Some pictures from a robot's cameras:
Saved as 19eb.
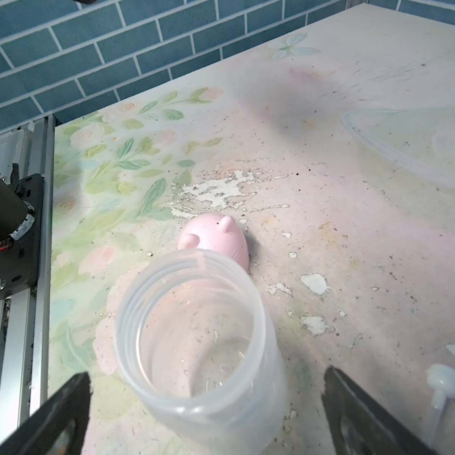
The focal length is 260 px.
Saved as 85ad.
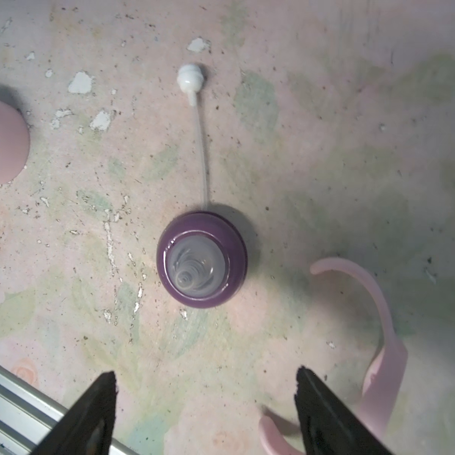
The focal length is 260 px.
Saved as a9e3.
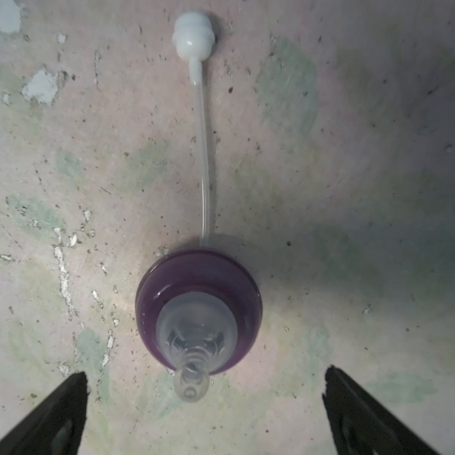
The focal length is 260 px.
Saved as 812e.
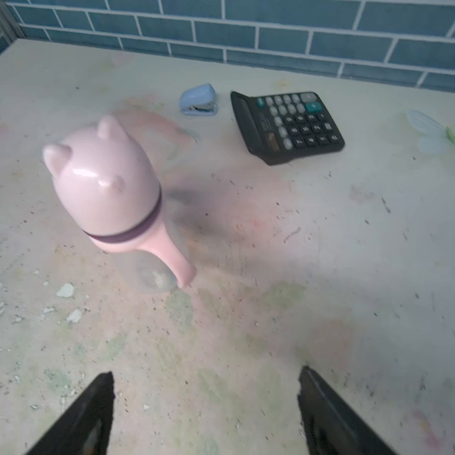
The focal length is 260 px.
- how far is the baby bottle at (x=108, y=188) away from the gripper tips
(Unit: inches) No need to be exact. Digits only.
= 5
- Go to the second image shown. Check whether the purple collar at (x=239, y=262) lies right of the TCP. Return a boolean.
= true
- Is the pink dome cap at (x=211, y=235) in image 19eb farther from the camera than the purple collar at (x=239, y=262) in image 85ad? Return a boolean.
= true
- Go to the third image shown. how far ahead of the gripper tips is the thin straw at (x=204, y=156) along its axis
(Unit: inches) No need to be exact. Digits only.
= 3
